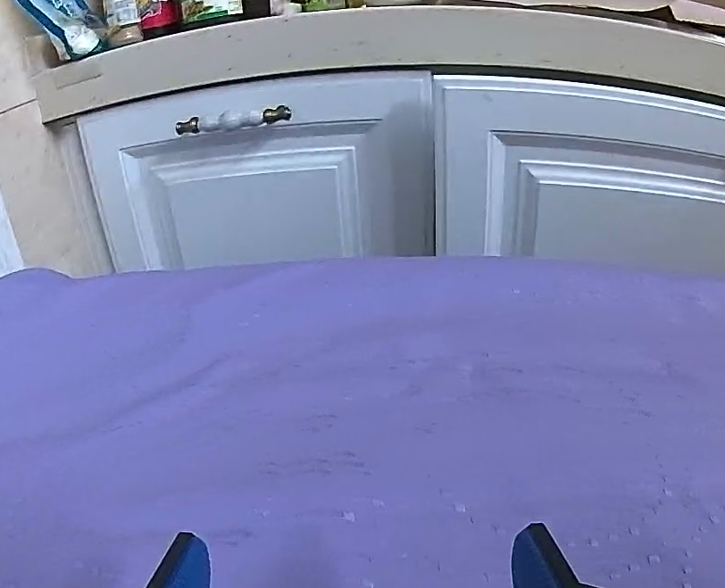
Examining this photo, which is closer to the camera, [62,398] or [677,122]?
[62,398]

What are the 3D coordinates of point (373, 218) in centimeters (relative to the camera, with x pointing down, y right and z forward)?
(-8.0, 1.2, 57.3)

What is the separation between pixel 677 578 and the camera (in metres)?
0.147

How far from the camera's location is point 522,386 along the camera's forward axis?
24.2cm

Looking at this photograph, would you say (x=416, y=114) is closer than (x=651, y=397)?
No

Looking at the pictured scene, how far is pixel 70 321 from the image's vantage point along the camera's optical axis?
31.4 centimetres

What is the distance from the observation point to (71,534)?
180 millimetres

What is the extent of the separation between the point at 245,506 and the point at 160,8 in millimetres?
563

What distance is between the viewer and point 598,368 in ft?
0.820

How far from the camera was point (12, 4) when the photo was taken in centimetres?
43.9

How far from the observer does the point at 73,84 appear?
51.0cm

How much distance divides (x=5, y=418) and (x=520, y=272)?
0.310m

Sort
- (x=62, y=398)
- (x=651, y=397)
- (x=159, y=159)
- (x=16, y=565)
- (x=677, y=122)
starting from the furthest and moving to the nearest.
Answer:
(x=159, y=159)
(x=677, y=122)
(x=62, y=398)
(x=651, y=397)
(x=16, y=565)

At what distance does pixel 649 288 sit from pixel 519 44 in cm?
27.9

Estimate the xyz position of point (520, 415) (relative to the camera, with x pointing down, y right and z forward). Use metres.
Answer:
(0.051, 0.069, 0.226)

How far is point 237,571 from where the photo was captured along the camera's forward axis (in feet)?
0.545

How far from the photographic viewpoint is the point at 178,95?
0.524 meters

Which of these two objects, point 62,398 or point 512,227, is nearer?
point 62,398

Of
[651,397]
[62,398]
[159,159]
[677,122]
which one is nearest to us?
[651,397]

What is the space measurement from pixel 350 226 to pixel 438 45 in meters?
0.212

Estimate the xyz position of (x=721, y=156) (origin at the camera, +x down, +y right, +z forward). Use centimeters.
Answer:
(-15.6, 35.3, 45.3)

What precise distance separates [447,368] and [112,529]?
0.166m

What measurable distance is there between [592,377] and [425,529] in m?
0.119
